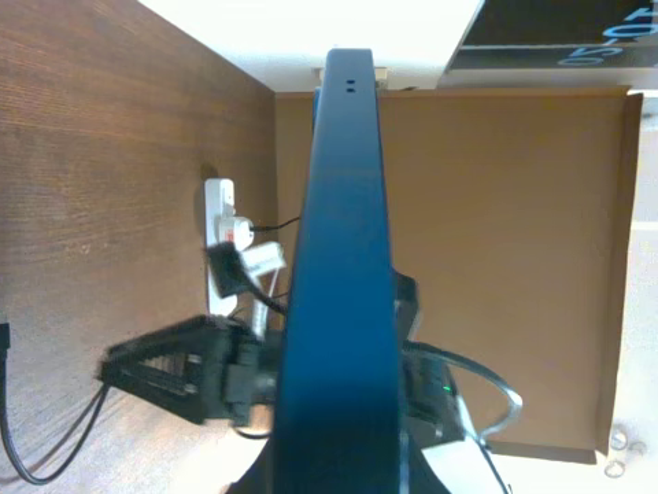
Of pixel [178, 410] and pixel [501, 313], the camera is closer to pixel [178, 410].
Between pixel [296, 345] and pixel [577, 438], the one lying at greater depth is pixel [577, 438].
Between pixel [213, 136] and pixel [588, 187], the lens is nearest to pixel [213, 136].
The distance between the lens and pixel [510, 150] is 37.8 inches.
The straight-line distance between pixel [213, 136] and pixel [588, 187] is 31.1 inches.
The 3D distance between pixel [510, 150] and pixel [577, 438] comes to 27.6 inches.
